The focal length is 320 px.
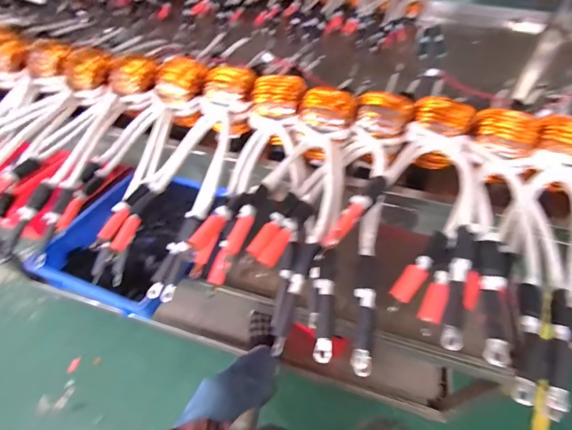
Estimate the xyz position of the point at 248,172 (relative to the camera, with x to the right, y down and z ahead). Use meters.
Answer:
(-0.045, -0.050, 0.389)

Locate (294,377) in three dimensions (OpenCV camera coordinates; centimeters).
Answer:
(2.9, 54.3, 108.2)

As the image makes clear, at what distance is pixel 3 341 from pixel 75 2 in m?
1.212

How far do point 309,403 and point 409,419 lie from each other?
12.80 inches

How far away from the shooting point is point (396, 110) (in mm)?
391

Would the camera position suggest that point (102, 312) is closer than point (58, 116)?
No

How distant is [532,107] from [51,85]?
645 millimetres

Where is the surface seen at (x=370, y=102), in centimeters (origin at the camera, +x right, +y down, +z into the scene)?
(10.3, -13.6, 39.5)

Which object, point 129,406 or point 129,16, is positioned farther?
point 129,406

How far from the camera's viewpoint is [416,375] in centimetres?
102.4

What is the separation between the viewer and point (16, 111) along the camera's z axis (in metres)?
0.435

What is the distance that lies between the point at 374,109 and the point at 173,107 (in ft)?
0.847

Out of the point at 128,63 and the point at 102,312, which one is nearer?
the point at 128,63

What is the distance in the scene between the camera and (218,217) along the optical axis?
288mm

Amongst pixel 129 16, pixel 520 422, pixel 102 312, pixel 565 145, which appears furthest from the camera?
pixel 102 312

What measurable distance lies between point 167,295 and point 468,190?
303mm

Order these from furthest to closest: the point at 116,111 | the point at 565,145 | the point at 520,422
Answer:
the point at 520,422
the point at 116,111
the point at 565,145

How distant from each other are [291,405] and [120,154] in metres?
0.980

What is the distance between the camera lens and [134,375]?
1124mm

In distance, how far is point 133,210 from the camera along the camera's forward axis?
0.353 metres

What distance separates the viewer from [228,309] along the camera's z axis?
1109mm

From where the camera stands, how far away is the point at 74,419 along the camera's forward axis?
104.6 cm

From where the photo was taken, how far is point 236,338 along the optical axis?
1.097 metres
